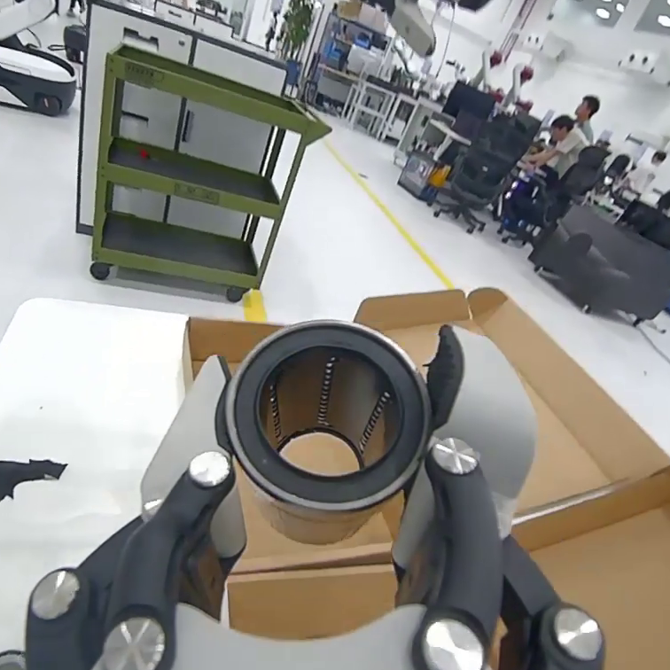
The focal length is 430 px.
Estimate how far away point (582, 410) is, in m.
0.487
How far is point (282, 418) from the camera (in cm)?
12.6
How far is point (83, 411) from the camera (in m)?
0.460
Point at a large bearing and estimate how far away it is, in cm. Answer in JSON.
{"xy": [345, 382], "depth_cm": 11.8}
